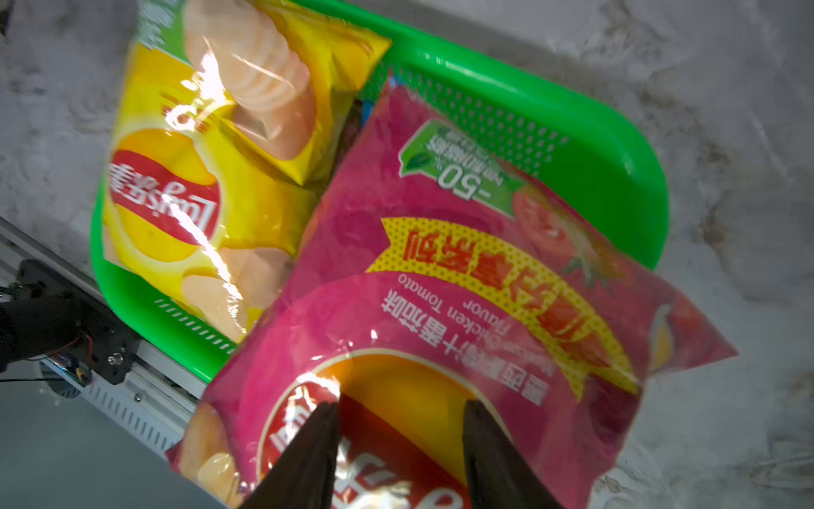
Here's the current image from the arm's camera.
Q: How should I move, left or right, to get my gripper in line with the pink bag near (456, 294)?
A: right
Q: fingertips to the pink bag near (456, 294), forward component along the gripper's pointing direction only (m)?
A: around 0.023 m
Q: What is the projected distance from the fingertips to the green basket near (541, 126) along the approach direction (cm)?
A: around 13.2 cm
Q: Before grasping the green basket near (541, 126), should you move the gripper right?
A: yes
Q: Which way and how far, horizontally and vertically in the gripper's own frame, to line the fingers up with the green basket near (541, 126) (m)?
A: right: 0.087 m; up: 0.074 m
